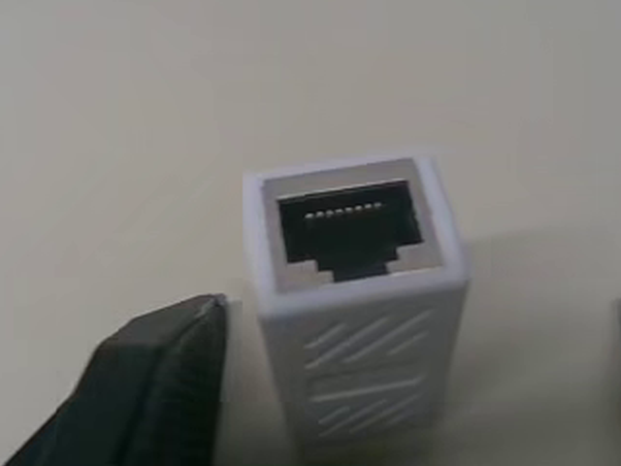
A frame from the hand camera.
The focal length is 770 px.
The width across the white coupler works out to 2.1 centimeters.
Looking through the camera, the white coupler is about 7.5 centimeters away.
